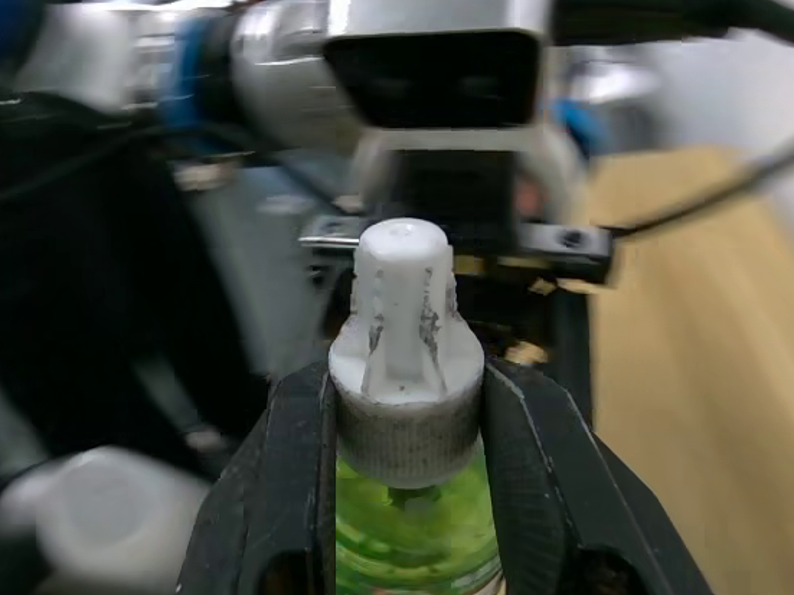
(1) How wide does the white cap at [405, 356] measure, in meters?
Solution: 0.024 m
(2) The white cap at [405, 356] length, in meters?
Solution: 0.043 m
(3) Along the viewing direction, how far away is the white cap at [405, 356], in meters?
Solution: 0.084 m
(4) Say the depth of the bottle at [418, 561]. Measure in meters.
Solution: 0.102 m
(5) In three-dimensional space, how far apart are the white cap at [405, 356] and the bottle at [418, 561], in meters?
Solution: 0.042 m
